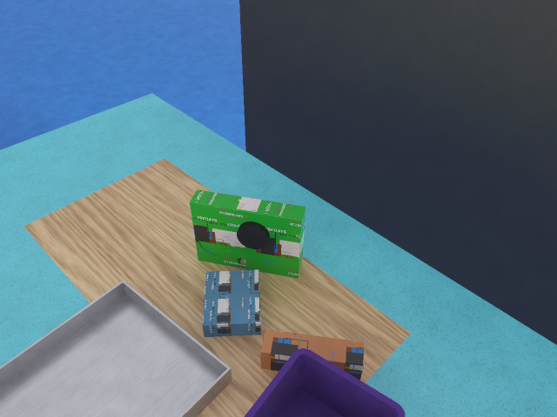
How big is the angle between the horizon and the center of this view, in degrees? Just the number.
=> 41
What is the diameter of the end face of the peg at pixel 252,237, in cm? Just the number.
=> 4.7
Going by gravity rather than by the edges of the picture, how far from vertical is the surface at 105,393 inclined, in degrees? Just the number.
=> 90
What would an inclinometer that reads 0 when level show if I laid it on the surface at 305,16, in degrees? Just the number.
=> 90
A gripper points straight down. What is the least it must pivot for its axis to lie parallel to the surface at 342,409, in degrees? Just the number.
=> 0
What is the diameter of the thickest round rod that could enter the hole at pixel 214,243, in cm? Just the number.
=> 5.1
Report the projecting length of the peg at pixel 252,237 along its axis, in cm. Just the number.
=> 0.9
